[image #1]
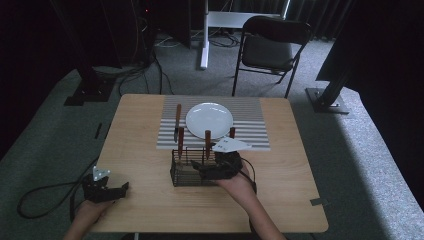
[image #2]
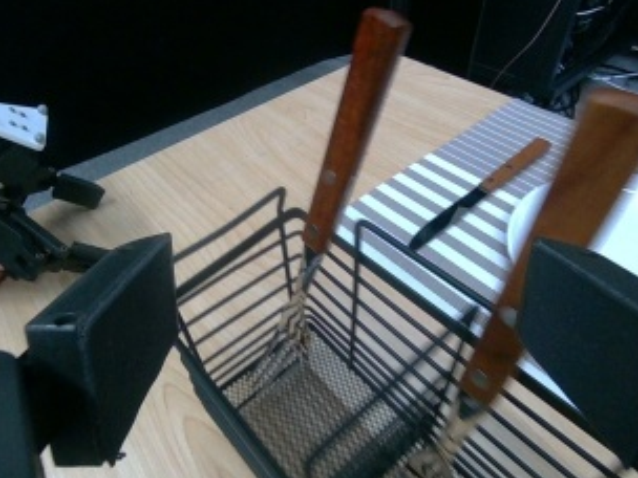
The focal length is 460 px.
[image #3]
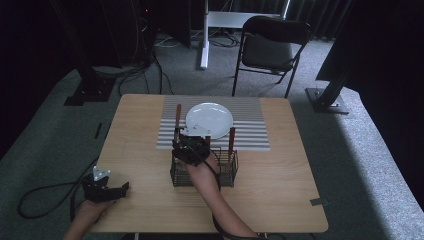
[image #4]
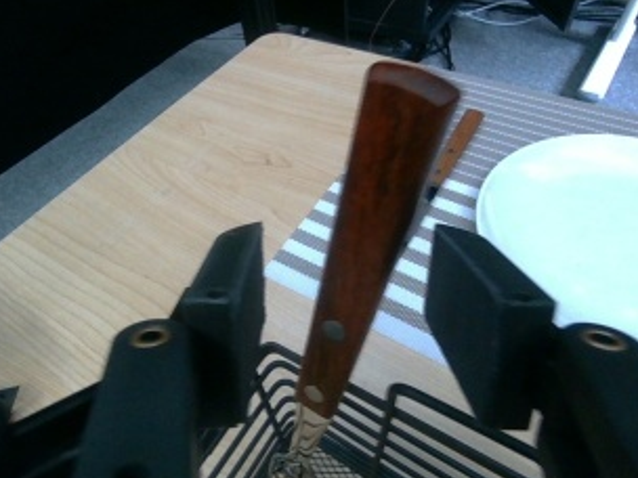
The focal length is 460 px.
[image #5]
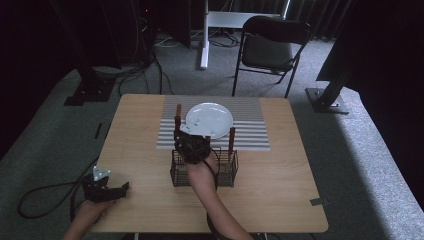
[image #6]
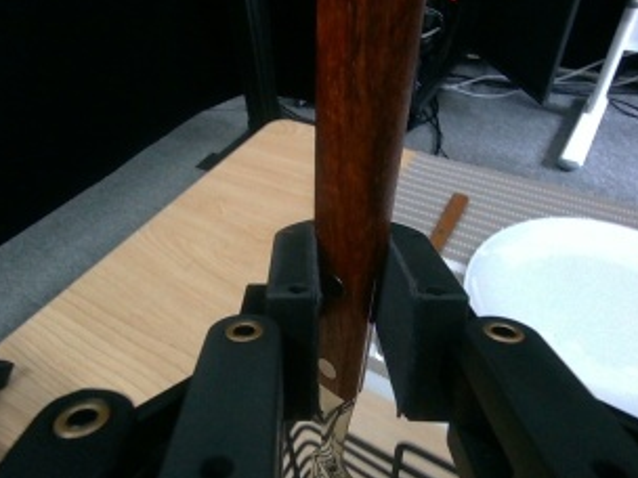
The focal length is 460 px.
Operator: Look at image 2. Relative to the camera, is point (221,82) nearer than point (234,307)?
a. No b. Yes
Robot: a
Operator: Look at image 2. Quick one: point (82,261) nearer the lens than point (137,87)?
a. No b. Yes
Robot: b
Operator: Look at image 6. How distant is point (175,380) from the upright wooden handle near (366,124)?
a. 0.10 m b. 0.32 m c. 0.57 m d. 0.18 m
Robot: b
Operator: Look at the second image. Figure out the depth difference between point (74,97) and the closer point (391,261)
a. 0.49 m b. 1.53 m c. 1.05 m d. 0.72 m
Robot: d
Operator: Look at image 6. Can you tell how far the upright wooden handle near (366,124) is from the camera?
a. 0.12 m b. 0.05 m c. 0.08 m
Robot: c
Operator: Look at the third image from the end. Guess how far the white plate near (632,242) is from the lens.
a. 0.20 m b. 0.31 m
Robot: b
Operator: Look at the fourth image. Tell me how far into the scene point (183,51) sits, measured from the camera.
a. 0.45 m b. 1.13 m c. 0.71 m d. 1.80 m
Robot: d
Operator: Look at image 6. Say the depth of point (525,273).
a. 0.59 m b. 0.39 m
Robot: b
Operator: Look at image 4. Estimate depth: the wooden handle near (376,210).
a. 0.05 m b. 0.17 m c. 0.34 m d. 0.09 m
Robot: d
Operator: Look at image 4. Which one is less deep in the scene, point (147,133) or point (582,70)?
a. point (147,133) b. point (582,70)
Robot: a
